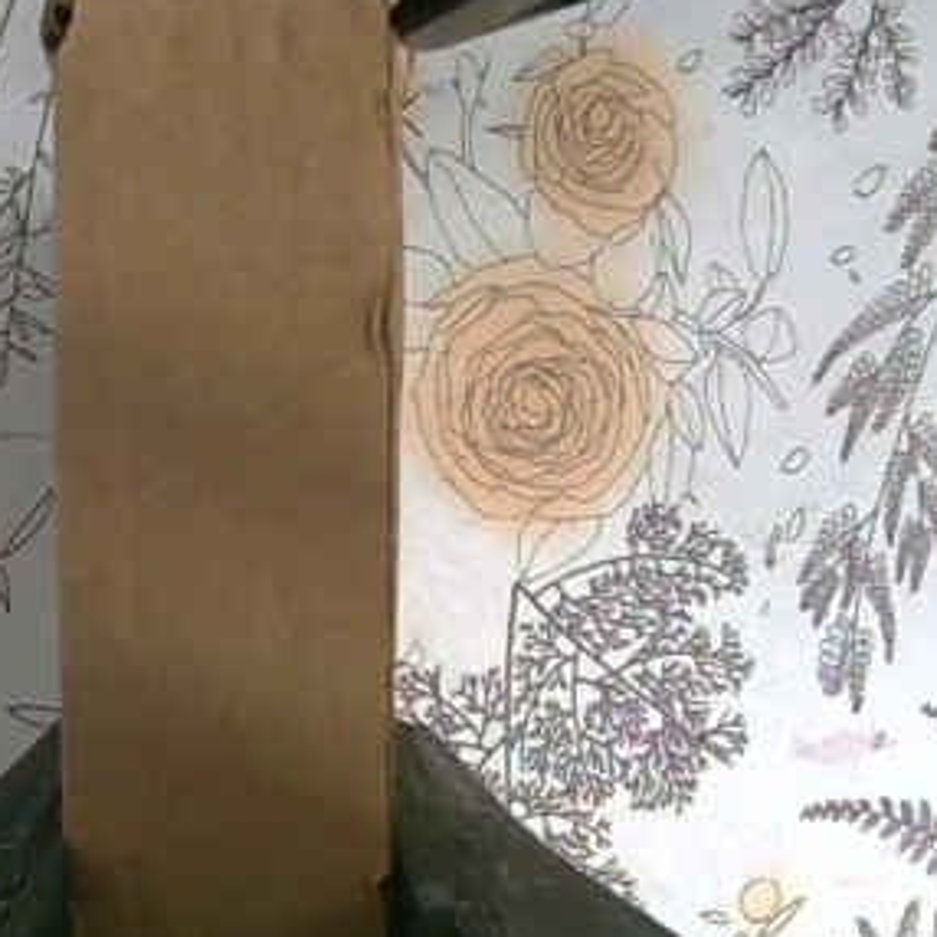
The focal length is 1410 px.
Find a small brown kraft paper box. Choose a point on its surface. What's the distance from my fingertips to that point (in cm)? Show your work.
Where the fingertips would meet: pixel (257, 753), depth ≈ 14.9 cm
Small brown kraft paper box: pixel (227, 103), depth ≈ 9.9 cm
Ahead = object depth − fingertip depth = 9.9 − 14.9 = -5.0 cm
Right of the fingertips ≈ -0.1 cm
Down from the fingertips ≈ -5.2 cm
Total distance = √(ahead² + right² + down²) = √((-5.0)² + (-0.1)² + (-5.2)²) = 7.2 cm
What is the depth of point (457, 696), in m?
0.217
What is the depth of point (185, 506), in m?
0.101
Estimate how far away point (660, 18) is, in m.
0.220
